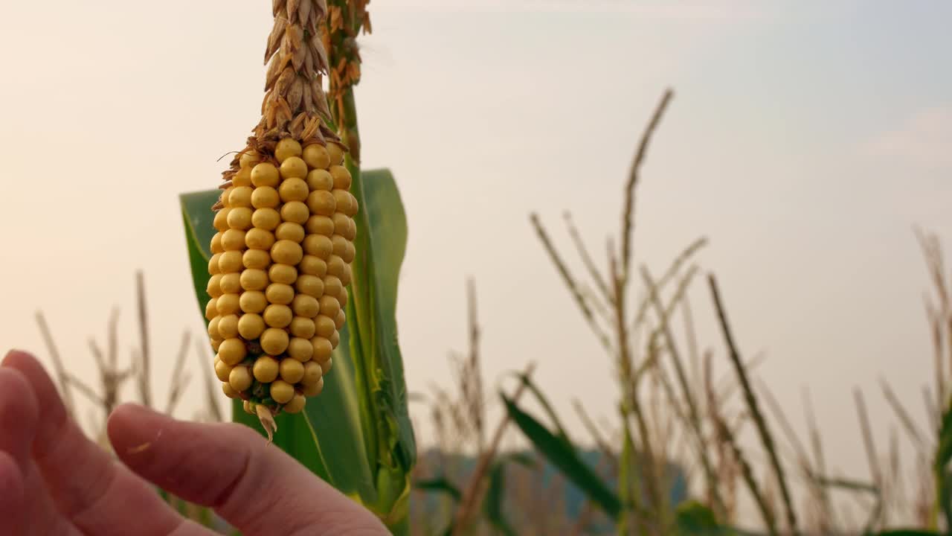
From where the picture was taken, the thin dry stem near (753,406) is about one hundred nine centimetres away.
